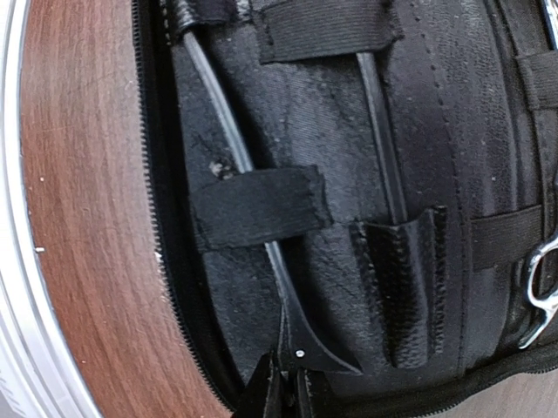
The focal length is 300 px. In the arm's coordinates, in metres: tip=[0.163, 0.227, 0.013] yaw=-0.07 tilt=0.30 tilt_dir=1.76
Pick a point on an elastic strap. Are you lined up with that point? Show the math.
Elastic strap: at (257, 207)
Spot straight below the gripper: (288, 365)
Gap right in the picture ~ -0.006 m
Gap up in the picture ~ 0.056 m
Picture right, in the arm's axes = (cos(yaw), sin(yaw)) = (cos(-0.07), sin(-0.07)) = (0.998, -0.070)
Picture up, in the arm's axes = (-sin(yaw), cos(yaw)) = (0.070, 0.998)
Move = gap right * picture right + gap up * picture up = -0.006 * (0.998, -0.070) + 0.056 * (0.070, 0.998) = (-0.002, 0.056) m
New position = tip + move = (0.163, 0.227) + (-0.002, 0.056) = (0.161, 0.283) m
Length of the move = sqrt((-0.002)**2 + 0.056**2) = 0.056 m
Lined up (within 0.02 m)? 0.056 >= 0.02, so no
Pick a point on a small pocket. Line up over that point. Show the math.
Small pocket: at (405, 279)
Spot straight below the gripper: (288, 365)
Gap right in the picture ~ 0.034 m
Gap up in the picture ~ 0.035 m
Picture right, in the arm's axes = (cos(yaw), sin(yaw)) = (cos(-0.07), sin(-0.07)) = (0.998, -0.070)
Picture up, in the arm's axes = (-sin(yaw), cos(yaw)) = (0.070, 0.998)
Move = gap right * picture right + gap up * picture up = 0.034 * (0.998, -0.070) + 0.035 * (0.070, 0.998) = (0.036, 0.033) m
New position = tip + move = (0.163, 0.227) + (0.036, 0.033) = (0.199, 0.260) m
Length of the move = sqrt(0.036**2 + 0.033**2) = 0.049 m
Lined up before the move (within 0.02 m)? 0.049 >= 0.02, so no
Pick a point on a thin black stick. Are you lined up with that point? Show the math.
Thin black stick: at (228, 130)
Spot straight below the gripper: (288, 365)
Gap right in the picture ~ -0.013 m
Gap up in the picture ~ 0.076 m
Picture right, in the arm's axes = (cos(yaw), sin(yaw)) = (cos(-0.07), sin(-0.07)) = (0.998, -0.070)
Picture up, in the arm's axes = (-sin(yaw), cos(yaw)) = (0.070, 0.998)
Move = gap right * picture right + gap up * picture up = -0.013 * (0.998, -0.070) + 0.076 * (0.070, 0.998) = (-0.008, 0.077) m
New position = tip + move = (0.163, 0.227) + (-0.008, 0.077) = (0.155, 0.304) m
Length of the move = sqrt((-0.008)**2 + 0.077**2) = 0.077 m
Lined up (within 0.02 m)? 0.077 >= 0.02, so no
